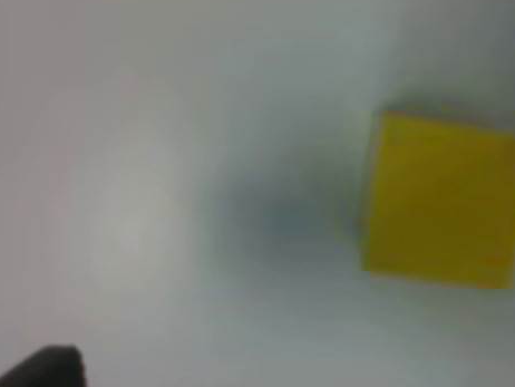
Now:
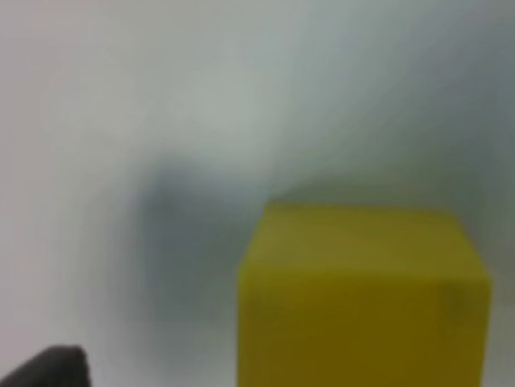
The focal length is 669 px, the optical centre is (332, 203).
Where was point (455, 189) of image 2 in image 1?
out of view
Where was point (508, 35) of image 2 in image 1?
out of view
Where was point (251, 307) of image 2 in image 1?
[401, 135]
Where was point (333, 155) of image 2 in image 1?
[436, 76]
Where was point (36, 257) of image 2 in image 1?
[220, 128]
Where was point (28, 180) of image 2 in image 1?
[225, 73]
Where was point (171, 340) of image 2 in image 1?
[304, 199]
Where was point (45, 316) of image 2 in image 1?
[219, 172]
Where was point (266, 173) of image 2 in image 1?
[389, 84]
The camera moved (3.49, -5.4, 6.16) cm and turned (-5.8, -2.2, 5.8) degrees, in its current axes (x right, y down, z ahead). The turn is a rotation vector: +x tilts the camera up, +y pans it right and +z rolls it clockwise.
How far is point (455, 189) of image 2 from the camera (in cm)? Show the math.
Same point in image 1: out of view, so can't triangulate
Depth by eye ~ 14.2 cm
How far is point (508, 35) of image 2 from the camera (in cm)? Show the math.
Same point in image 1: out of view, so can't triangulate
Depth by eye ~ 13.5 cm
